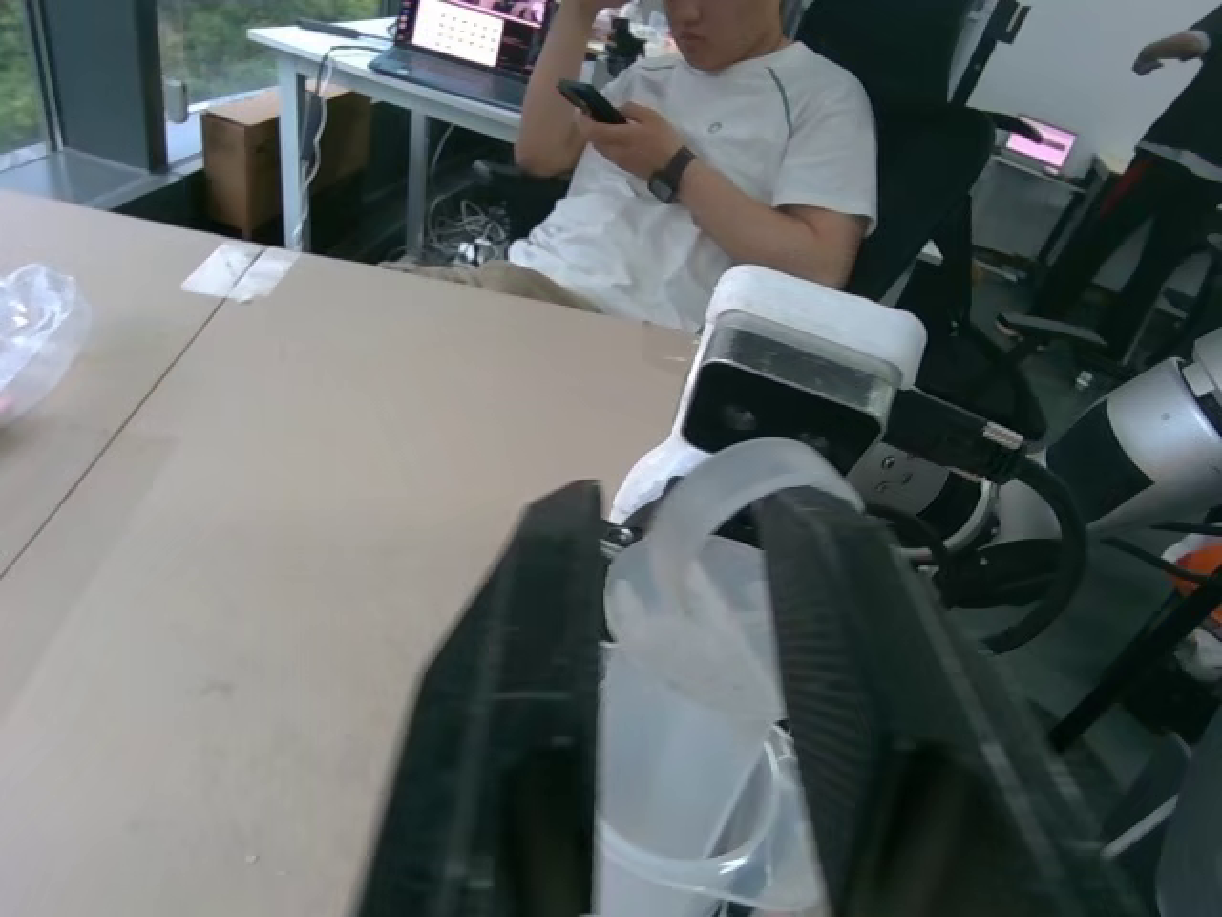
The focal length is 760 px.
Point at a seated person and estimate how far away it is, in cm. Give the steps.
Position in the image: (709, 153)
Endpoints: (521, 121), (876, 198)
Size in the image = √((876 - 521)² + (198 - 121)²) = 363 px
Real size ≈ 49.0 cm
Distance from the camera = focal length · real size / size in the image = 760 · 49.0 / 363 = 102.6 cm
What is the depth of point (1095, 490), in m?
0.30
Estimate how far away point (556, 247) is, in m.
0.98
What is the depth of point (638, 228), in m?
0.98
